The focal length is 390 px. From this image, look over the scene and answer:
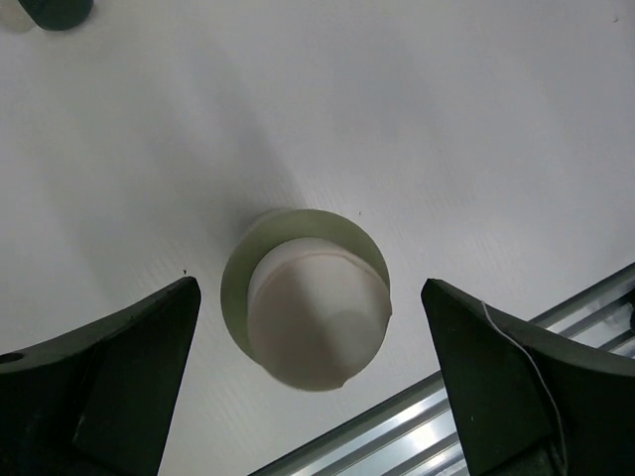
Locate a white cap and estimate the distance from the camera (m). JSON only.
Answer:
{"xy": [307, 312], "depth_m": 0.121}

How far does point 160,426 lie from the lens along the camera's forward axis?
11.5 cm

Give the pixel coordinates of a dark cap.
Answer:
[56,11]

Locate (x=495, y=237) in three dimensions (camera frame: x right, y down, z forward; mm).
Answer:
(138, -3, 302)

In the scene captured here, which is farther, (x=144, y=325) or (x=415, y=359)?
(x=415, y=359)

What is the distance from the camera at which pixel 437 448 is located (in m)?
0.306

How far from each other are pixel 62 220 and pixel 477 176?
296 mm

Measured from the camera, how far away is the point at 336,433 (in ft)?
0.959

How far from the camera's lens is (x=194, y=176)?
262mm

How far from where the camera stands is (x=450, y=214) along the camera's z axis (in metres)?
0.294

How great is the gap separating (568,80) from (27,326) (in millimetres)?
433

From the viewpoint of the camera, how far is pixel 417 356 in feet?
0.977

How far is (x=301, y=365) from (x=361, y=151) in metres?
0.193

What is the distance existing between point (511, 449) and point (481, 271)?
23.1 cm

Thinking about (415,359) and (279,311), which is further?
(415,359)

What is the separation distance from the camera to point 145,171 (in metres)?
0.257

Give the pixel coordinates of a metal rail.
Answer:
(557, 326)

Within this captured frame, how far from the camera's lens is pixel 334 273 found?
0.404 ft

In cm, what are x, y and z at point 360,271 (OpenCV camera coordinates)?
(1.3, 1.0, 12.5)

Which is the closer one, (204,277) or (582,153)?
(204,277)
